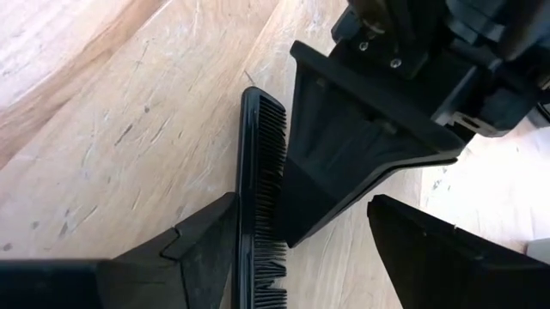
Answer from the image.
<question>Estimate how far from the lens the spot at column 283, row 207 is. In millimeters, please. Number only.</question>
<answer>112</answer>
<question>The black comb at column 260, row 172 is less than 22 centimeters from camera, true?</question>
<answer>yes</answer>
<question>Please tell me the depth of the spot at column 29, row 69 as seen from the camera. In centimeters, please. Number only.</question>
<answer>8.9</answer>
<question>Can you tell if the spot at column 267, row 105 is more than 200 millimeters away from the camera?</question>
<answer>no</answer>
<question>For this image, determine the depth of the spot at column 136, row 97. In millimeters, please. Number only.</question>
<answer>104</answer>
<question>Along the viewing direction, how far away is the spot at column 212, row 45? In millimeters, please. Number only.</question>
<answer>128</answer>
